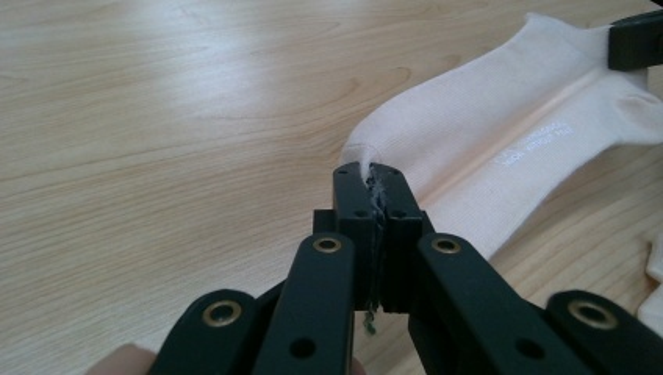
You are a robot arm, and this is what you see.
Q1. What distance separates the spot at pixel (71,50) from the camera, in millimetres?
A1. Approx. 185 mm.

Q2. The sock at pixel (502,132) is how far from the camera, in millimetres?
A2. Approx. 140 mm.

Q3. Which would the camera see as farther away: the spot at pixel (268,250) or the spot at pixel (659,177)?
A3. The spot at pixel (659,177).

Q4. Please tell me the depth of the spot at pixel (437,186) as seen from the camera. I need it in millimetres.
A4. Approx. 121 mm.

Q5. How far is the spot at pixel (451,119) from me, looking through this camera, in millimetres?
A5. Approx. 126 mm.

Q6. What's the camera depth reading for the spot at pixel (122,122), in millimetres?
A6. Approx. 162 mm.

